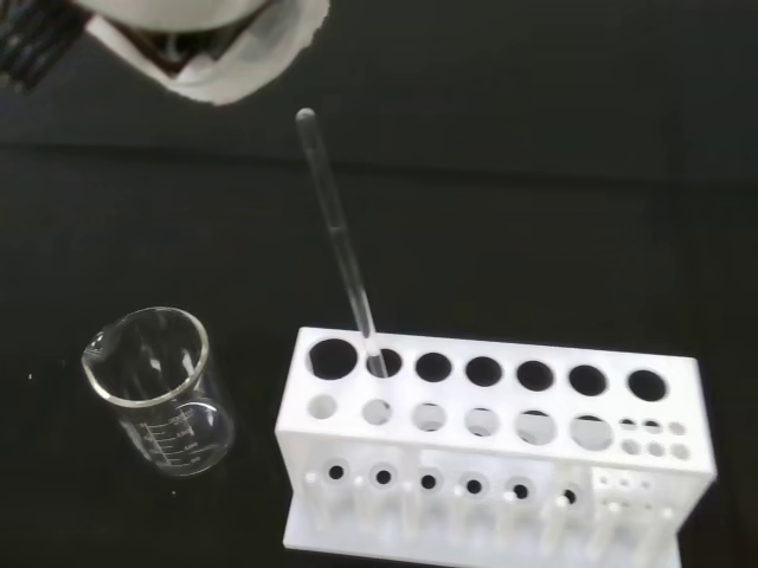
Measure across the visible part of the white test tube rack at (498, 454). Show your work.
Real size ≈ 22.2 cm
Opposite edges: (277, 438), (714, 473)
Size in pixels = sqrt((714 - 277)^2 + (473 - 438)^2) = 438 px
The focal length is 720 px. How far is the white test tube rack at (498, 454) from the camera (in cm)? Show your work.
Depth = focal length * real size / size in pixels = 720 * 22.2 / 438 = 36.5 cm
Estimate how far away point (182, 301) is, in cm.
56.2
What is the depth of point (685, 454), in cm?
36.3
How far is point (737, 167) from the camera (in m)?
0.621
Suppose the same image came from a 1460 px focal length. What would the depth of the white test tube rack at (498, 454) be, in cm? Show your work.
Depth = focal length * real size / size in pixels = 1460 * 22.2 / 438 = 74.0 cm
